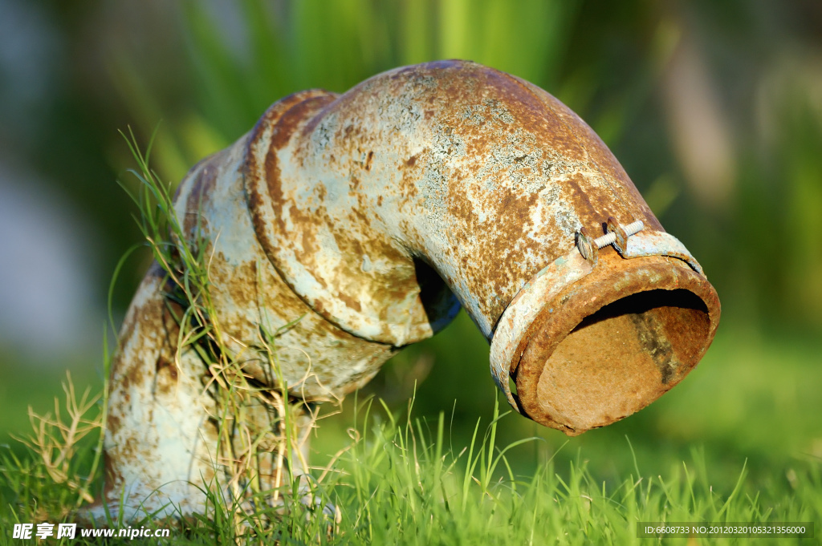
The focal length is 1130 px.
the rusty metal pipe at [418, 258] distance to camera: 653 millimeters
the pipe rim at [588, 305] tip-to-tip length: 110 millimeters
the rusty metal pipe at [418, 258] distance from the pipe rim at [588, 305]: 130 millimeters
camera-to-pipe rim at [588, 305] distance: 555 millimeters
